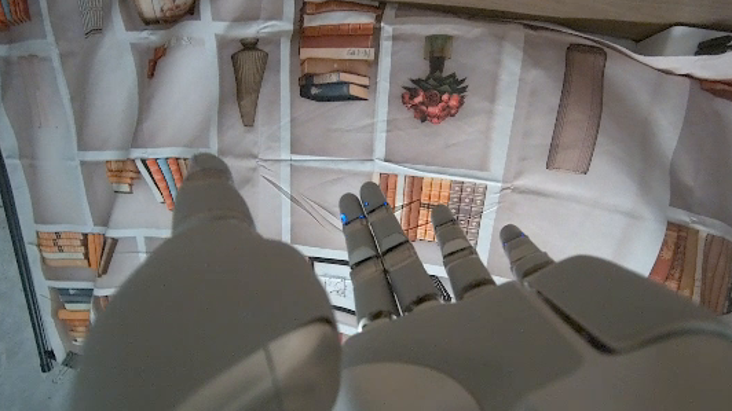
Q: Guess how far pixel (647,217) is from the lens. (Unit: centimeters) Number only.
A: 39.8
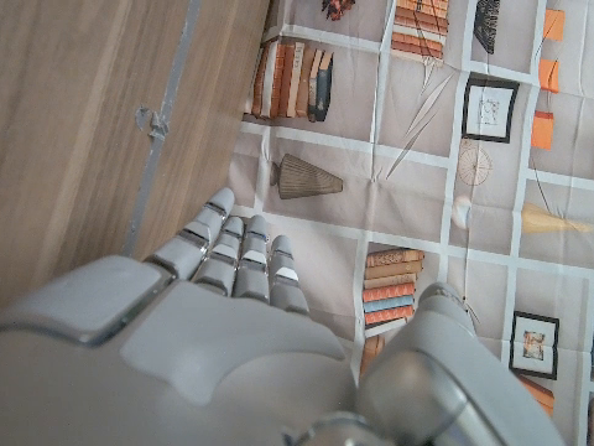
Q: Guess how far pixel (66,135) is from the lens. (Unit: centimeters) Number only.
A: 14.7
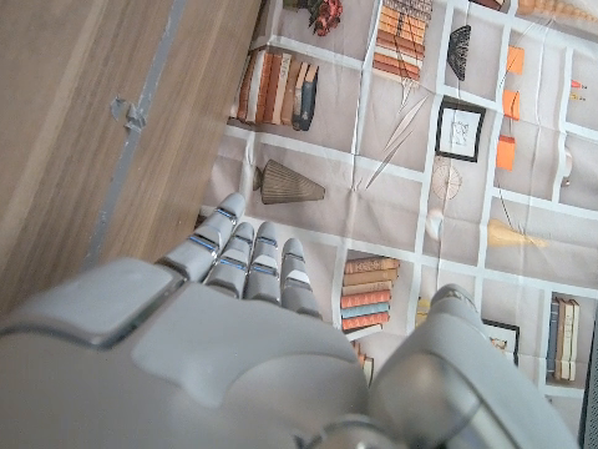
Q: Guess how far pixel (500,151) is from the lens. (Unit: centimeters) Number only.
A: 58.1
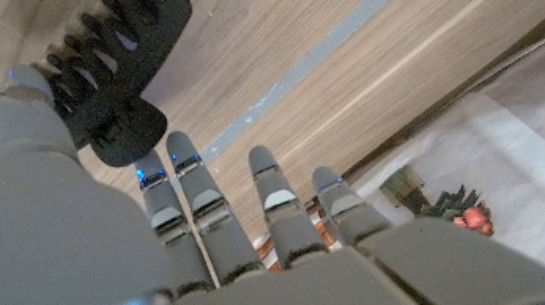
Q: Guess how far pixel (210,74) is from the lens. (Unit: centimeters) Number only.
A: 22.4
